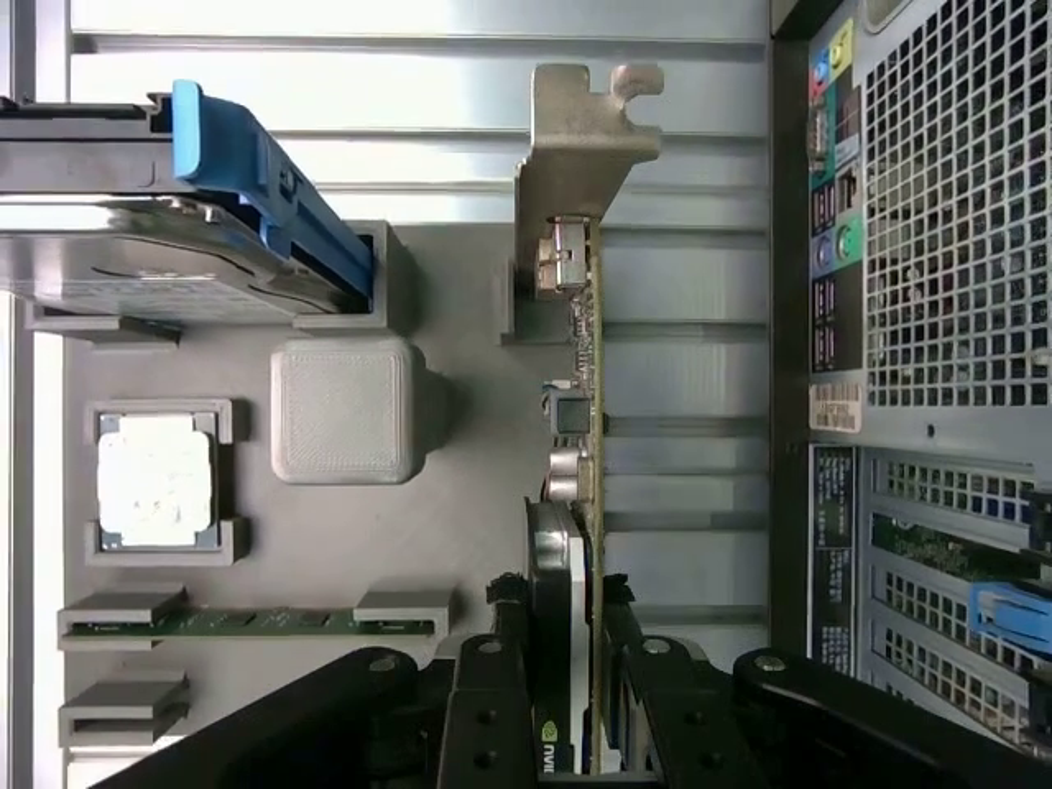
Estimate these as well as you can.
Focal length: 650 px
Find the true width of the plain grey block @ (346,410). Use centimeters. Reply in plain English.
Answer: Edge to edge, the plain grey block @ (346,410) spans 2.9 centimeters.
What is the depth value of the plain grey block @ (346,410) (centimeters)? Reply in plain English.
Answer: The plain grey block @ (346,410) lies at roughly 12.4 centimeters from the camera.
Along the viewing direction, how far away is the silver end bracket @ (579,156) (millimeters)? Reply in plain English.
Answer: The range from the camera to the silver end bracket @ (579,156) is 116 millimeters.
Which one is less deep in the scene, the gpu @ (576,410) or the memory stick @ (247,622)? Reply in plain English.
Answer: From the camera's viewpoint, the closer of the gpu @ (576,410) and the memory stick @ (247,622) is the gpu.
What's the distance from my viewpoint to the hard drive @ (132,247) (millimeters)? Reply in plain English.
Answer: The hard drive @ (132,247) sits 130 millimeters from the camera.
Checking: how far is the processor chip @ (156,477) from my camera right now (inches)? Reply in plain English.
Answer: Looking through the camera, the processor chip @ (156,477) is about 9.7 inches away.
